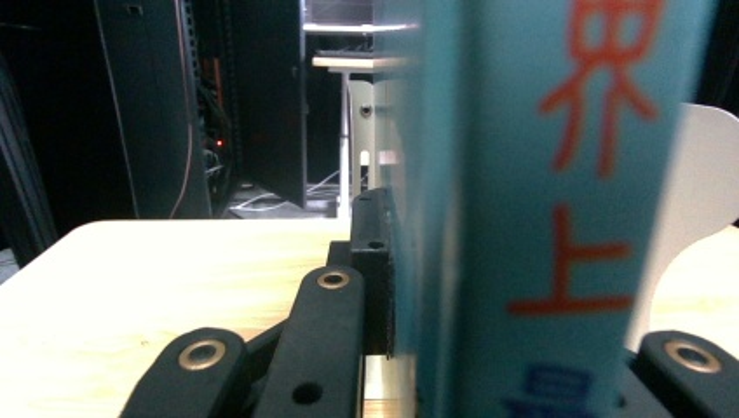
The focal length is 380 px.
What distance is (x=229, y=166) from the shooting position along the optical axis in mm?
1848

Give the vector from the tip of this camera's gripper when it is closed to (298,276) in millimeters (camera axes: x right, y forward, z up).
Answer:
(-74, 230, -53)

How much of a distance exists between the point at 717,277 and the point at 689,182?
223 mm

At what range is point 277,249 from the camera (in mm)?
385

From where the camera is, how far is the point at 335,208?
6.455ft

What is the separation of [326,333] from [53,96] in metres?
1.483

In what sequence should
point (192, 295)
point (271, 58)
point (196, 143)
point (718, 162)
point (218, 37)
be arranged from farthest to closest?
point (218, 37) > point (271, 58) > point (196, 143) > point (192, 295) > point (718, 162)

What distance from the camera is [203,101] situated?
1748 millimetres

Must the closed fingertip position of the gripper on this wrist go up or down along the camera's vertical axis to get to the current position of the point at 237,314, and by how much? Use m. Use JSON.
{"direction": "down", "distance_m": 0.074}

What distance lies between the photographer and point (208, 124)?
179.5 cm

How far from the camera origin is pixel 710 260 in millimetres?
401

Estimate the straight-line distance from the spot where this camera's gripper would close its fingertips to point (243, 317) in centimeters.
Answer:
22.0

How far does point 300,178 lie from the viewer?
1.666 meters

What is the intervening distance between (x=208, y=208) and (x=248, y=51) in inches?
29.46

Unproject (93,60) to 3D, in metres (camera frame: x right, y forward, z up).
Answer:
(-0.892, 1.210, 0.483)

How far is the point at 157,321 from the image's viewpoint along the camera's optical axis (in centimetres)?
28.3

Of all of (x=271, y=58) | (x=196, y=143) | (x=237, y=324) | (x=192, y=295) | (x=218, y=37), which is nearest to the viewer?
(x=237, y=324)

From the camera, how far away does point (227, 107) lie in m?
1.886

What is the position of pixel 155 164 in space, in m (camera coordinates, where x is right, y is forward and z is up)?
(-0.747, 1.317, 0.158)

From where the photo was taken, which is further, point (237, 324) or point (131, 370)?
point (237, 324)

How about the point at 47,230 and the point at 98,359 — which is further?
the point at 47,230

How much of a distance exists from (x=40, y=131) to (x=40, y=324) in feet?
3.804

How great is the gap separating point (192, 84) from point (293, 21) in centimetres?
45.3

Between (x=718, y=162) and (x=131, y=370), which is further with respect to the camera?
(x=131, y=370)

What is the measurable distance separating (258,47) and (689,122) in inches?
66.26

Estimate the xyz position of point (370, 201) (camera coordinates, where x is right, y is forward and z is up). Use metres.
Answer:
(0.000, 0.126, 0.003)

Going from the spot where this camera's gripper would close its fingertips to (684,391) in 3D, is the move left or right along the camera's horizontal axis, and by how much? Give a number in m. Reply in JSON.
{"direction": "right", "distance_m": 0.039}
